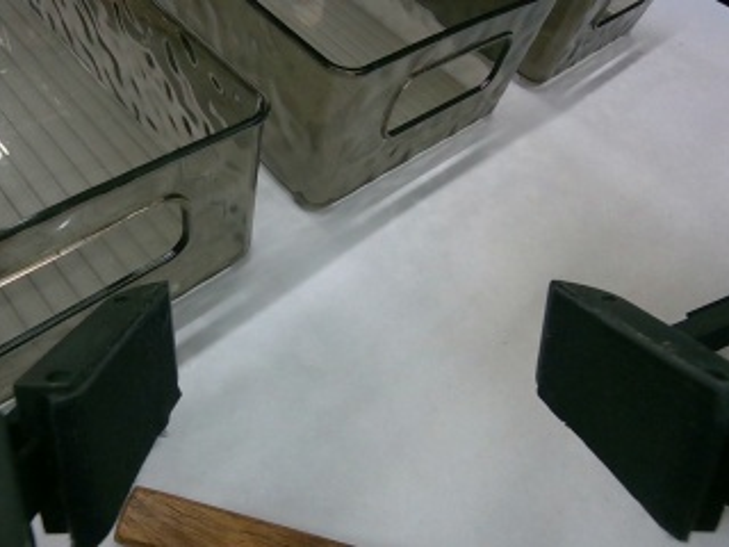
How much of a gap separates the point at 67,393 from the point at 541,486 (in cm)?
17.5

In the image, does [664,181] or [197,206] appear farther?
[664,181]

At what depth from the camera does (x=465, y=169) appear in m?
0.27

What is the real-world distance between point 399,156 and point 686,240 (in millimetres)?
164

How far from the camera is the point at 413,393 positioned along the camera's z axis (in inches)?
7.65

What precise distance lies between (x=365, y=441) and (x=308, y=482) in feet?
0.08

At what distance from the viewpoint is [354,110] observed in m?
0.19

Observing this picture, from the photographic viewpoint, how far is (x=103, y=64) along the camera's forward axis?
0.23 meters

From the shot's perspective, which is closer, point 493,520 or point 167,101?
point 493,520

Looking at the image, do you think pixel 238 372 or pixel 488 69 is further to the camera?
pixel 488 69

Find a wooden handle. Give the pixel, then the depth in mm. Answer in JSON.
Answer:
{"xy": [201, 525], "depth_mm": 143}

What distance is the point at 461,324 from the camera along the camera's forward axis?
0.22 meters

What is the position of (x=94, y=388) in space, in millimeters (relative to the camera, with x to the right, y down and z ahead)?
(-36, 15, 63)

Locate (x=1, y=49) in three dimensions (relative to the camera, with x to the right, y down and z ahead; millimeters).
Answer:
(-189, -117, 239)

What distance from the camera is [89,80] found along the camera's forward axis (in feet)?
0.79

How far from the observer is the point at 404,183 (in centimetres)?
25.6

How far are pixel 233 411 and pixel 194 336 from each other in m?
0.03

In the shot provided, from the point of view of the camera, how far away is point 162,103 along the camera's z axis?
0.20 metres
